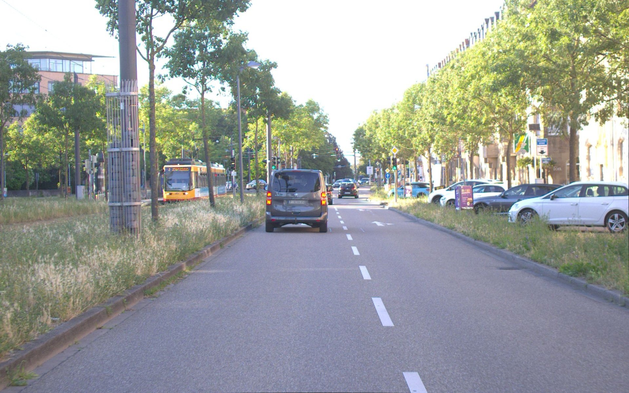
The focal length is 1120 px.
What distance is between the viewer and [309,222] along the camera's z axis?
3243cm

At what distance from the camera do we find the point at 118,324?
469 inches

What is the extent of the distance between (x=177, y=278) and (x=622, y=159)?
2071 inches

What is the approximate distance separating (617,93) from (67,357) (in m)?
30.0

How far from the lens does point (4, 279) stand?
11.4 meters

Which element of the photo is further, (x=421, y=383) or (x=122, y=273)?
(x=122, y=273)

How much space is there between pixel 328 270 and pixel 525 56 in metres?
18.1

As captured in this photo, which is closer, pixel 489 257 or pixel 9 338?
pixel 9 338

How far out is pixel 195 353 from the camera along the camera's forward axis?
987 cm

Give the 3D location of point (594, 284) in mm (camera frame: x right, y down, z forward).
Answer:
(4043, 1305, 16079)

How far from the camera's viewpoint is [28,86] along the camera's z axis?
169 ft

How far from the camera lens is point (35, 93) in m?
51.6

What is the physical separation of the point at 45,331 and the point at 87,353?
54 centimetres

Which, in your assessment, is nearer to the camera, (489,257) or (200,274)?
(200,274)

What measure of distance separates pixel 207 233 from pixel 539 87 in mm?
20094

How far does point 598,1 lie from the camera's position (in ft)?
77.4

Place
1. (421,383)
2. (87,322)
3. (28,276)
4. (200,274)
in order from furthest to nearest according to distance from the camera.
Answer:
(200,274)
(28,276)
(87,322)
(421,383)

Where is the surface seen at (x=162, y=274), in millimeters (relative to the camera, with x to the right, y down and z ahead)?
(-2181, 1176, 16281)

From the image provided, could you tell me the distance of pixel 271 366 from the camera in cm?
922

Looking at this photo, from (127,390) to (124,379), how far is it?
1.58 ft

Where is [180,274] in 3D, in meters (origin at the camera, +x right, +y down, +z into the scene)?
(-2.05, 1.26, 17.41)

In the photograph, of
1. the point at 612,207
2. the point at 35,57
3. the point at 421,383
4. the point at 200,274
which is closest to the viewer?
the point at 421,383

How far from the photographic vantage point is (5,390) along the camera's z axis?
8.09 metres
